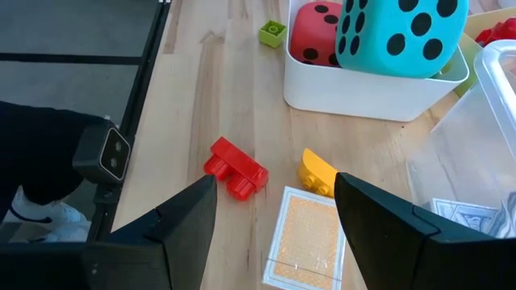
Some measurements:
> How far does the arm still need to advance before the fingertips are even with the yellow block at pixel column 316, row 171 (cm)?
around 14.0cm
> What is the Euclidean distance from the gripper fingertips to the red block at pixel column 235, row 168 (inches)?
around 6.0in
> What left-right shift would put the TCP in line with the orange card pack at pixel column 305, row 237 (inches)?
1.4in right
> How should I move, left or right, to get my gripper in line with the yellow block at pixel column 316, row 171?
right
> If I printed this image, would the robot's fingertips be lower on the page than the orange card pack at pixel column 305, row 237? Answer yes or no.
no
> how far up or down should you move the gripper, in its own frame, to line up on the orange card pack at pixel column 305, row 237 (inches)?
4.3in down
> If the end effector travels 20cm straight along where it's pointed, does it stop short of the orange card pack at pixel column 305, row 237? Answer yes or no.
no
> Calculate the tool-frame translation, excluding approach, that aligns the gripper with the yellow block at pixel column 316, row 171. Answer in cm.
4.8cm right, 6.2cm down
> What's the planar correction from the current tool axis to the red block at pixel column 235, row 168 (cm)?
3.1cm left, 5.8cm down
